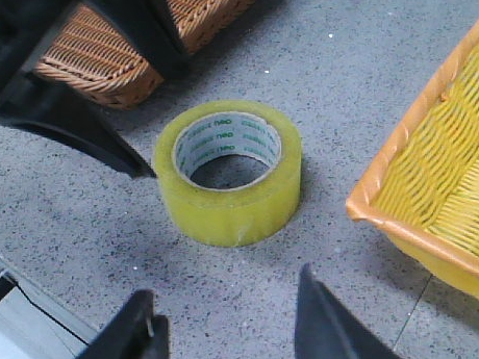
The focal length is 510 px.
To line the gripper up with the yellow basket at (458,189), it needs to move 7 in to the right.
Aligning the TCP with the tape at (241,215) requires a shift to the right.
The tape lies ahead of the gripper tips, along the gripper axis, by 9 in.
Measured along the approach axis, the fingertips are short of the yellow basket at (458,189) by 10 in.
